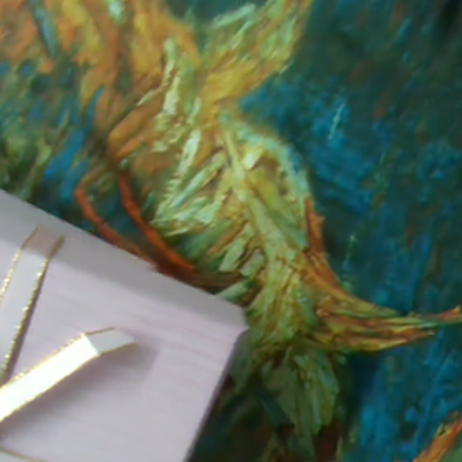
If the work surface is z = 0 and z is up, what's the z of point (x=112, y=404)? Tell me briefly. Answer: Its height is 6.7 centimeters.
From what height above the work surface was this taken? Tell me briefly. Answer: The camera is at 32.1 centimeters.
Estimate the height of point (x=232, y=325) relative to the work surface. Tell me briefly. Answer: It's 5.7 centimeters up.
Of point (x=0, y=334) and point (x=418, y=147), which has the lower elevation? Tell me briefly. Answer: It's point (x=418, y=147).
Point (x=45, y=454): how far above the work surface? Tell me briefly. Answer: Its height is 7.1 centimeters.
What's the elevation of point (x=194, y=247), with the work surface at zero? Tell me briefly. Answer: It's 0.0 centimeters up.
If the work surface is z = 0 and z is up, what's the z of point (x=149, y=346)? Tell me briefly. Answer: Its height is 6.6 centimeters.
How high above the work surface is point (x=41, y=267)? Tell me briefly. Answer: Its height is 8.0 centimeters.
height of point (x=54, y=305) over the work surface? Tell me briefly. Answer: It's 7.7 centimeters up.
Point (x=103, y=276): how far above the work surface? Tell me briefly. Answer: It's 7.2 centimeters up.
